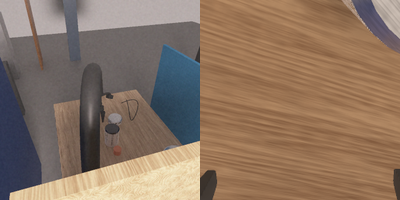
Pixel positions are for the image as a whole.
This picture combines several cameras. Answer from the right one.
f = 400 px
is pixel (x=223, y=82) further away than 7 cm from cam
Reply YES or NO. YES
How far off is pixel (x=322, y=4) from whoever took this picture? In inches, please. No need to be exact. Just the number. 5
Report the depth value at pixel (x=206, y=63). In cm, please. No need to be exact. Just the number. 14
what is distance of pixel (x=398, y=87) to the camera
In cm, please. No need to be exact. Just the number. 16
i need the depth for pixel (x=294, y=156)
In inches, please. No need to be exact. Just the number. 7
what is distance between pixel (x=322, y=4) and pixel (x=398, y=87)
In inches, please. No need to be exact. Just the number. 2
